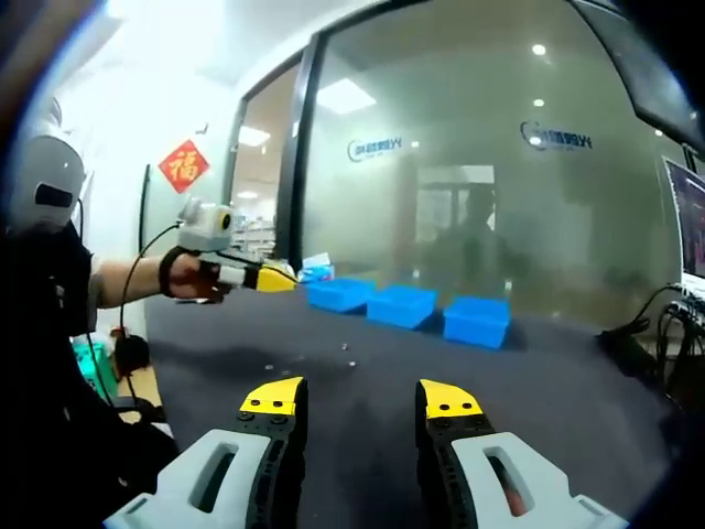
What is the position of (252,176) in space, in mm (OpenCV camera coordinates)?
(-786, -674, 1438)

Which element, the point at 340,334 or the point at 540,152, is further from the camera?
the point at 540,152

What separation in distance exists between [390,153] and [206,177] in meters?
1.49

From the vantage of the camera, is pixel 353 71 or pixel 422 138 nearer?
pixel 422 138

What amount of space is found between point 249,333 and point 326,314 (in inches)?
7.52

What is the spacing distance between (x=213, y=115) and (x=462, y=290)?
6.949ft

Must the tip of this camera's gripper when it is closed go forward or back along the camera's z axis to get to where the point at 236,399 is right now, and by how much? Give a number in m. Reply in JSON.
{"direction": "forward", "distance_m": 0.064}

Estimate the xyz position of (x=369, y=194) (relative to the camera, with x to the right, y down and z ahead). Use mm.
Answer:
(24, -278, 814)

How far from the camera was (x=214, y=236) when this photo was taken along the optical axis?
0.26 metres

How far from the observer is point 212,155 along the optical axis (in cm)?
138.9

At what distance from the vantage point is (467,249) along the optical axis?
0.63m

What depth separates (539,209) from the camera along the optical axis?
0.49 m

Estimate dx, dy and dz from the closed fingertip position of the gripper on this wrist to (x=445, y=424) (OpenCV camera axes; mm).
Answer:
(18, -1, -61)

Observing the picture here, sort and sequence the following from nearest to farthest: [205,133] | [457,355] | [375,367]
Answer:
[375,367] → [457,355] → [205,133]

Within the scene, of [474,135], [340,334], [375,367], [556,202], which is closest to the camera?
[375,367]

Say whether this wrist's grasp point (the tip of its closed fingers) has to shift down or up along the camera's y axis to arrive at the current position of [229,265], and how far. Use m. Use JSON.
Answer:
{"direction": "up", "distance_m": 0.063}

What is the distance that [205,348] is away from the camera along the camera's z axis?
284 mm

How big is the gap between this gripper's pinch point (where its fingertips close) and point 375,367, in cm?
18.2

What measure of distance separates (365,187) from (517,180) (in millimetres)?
526

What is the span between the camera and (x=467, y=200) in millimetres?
613

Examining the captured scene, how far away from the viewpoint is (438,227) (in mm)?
676

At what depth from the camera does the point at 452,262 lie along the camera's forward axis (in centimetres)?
66.2

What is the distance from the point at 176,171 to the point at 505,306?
6.650 ft

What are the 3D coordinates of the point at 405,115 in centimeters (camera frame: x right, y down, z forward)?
(15.3, -55.8, 68.9)

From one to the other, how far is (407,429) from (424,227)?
617mm

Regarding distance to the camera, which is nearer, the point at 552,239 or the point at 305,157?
the point at 552,239

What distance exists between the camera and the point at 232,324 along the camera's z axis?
0.40 m
